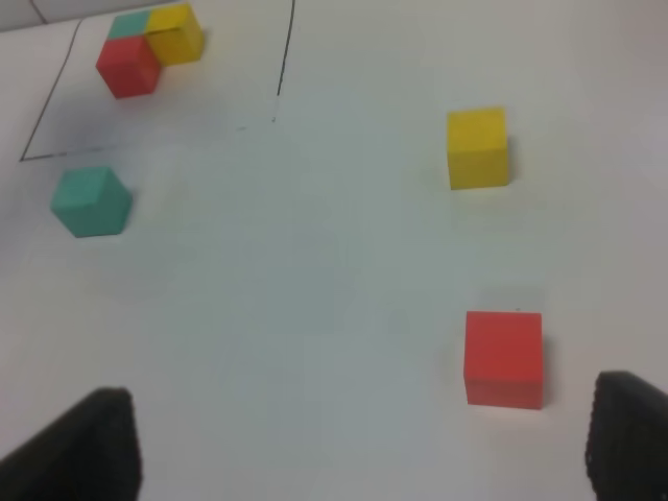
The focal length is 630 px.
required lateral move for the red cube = right
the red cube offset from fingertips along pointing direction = 17 centimeters
